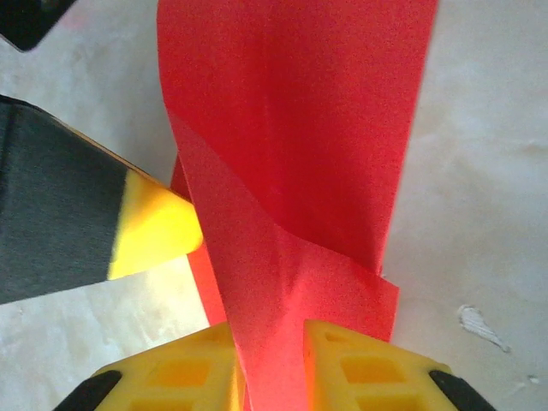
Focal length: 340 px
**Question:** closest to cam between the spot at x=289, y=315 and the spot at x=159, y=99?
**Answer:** the spot at x=289, y=315

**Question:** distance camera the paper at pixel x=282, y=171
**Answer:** ~117 mm

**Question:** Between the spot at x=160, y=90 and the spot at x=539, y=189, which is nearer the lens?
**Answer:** the spot at x=539, y=189

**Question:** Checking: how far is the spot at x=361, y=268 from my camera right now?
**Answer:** ~100 mm

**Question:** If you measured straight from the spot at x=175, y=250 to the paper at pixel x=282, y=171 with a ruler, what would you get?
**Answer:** ~47 mm

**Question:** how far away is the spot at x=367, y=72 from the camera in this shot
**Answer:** ~103 mm

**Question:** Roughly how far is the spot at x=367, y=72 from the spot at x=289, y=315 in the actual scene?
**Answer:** ~79 mm

